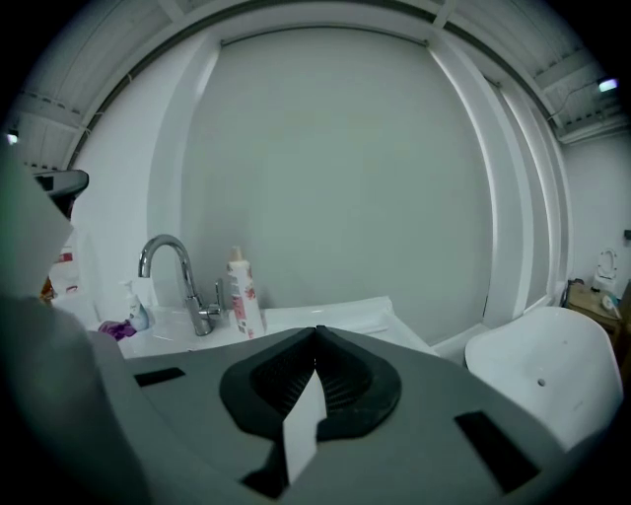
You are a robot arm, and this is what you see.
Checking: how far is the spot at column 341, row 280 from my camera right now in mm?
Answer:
489
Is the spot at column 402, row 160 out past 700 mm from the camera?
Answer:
nope
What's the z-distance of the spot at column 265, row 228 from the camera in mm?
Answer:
482
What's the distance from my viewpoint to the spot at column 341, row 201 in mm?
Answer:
470
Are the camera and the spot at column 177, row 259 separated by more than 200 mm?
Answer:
yep
